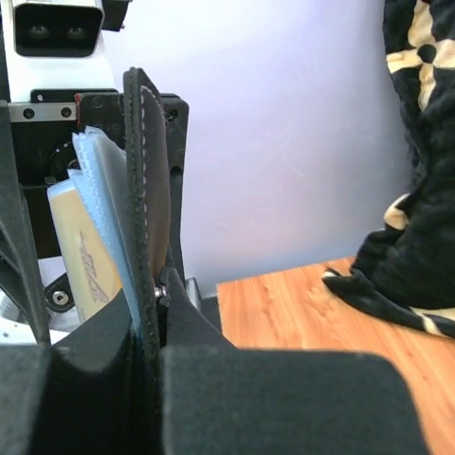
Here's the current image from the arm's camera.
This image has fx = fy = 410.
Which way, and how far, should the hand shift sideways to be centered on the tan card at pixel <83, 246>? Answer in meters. Left: 0.032 meters.
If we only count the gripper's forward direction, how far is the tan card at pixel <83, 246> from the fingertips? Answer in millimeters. About 24 millimeters.
